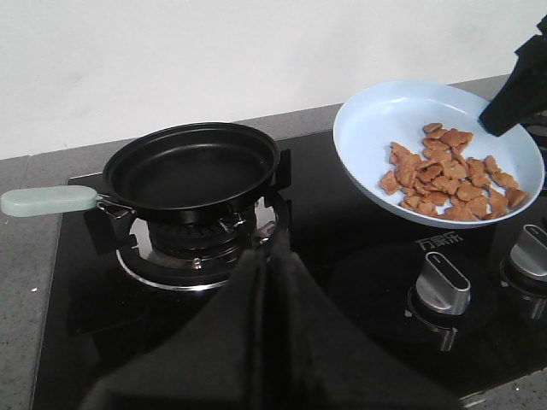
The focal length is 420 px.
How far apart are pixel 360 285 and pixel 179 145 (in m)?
0.240

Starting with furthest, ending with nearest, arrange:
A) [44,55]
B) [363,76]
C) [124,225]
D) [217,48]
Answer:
[363,76]
[217,48]
[44,55]
[124,225]

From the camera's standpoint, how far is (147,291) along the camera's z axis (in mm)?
374

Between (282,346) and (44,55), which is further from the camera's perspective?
(44,55)

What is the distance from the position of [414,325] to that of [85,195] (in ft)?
0.903

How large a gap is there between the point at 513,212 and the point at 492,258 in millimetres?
67

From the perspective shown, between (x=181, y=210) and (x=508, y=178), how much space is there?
28.1 centimetres

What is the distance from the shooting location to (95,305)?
365 mm

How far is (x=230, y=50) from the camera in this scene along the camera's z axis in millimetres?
627

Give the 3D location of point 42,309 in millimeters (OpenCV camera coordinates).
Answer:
(-200, 105, 367)

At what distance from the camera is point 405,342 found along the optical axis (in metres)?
0.320

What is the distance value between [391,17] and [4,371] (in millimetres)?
675

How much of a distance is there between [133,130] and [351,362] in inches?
24.89

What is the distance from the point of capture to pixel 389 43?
70.8cm

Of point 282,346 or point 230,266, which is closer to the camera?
point 282,346

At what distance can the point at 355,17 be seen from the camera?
664 mm

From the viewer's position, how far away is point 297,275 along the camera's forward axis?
9.2 centimetres

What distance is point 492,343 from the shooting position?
0.317 meters

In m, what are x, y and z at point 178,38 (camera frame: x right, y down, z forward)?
(-0.134, -0.210, 0.593)

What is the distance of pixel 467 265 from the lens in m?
0.382

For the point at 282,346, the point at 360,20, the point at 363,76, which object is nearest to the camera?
the point at 282,346

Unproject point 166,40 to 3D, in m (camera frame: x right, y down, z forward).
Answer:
(-0.150, -0.205, 0.590)

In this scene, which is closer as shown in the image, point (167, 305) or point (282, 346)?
point (282, 346)
